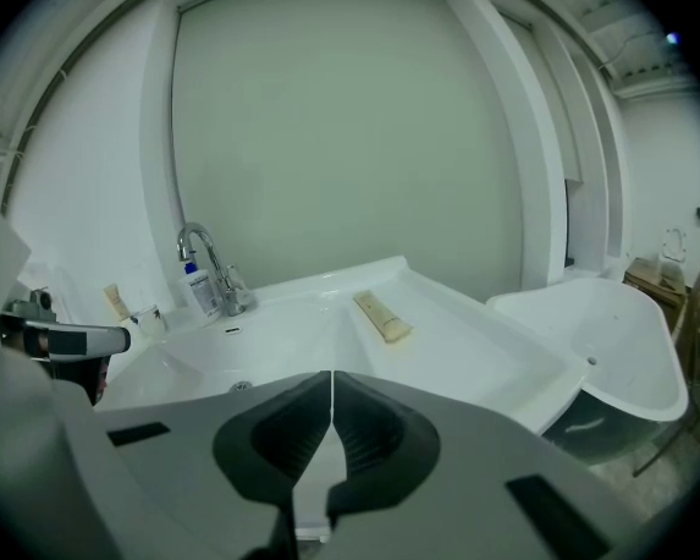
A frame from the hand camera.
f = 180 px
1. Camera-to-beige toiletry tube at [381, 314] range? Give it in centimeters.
34.2 cm
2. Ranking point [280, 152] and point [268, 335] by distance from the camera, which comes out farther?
Point [280, 152]
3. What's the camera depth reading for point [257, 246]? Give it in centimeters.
59.9 cm
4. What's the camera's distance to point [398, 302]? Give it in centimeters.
39.3 cm
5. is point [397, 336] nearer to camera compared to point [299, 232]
Yes
